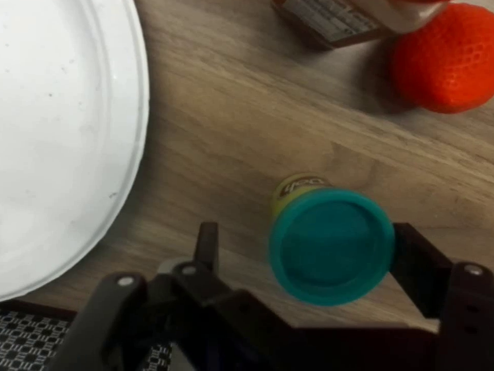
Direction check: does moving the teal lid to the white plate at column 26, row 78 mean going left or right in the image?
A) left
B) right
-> A)
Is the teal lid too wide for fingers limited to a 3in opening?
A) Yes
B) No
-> B)
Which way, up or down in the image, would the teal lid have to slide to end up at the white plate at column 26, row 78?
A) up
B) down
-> A)
